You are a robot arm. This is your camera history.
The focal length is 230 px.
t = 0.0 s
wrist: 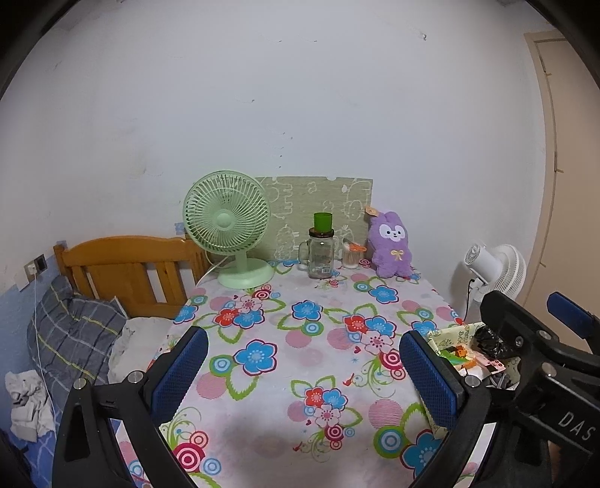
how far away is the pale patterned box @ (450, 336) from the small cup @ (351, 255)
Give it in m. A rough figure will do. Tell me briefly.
I'd say 0.44 m.
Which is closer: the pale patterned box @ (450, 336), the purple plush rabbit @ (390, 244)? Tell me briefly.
The pale patterned box is nearer the lens.
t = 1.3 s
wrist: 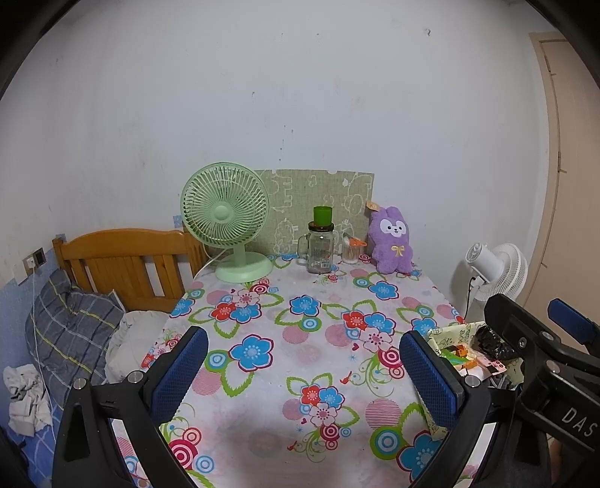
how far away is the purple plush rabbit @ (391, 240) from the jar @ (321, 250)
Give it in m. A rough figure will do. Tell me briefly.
My estimate is 0.22 m.
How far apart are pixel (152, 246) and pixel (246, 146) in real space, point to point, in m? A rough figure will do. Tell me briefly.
Looks like 0.48 m.
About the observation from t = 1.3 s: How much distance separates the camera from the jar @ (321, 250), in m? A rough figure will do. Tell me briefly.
Roughly 0.64 m.
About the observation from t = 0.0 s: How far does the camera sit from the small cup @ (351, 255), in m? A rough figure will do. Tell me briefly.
Somewhere near 0.72 m.
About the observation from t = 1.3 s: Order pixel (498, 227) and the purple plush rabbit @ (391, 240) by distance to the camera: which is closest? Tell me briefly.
The purple plush rabbit @ (391, 240) is nearer.
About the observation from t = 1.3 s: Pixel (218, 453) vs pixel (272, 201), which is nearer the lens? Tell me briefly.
That would be pixel (218, 453).
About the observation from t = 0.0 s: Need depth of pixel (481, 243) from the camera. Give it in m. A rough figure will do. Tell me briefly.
Close to 0.81 m.
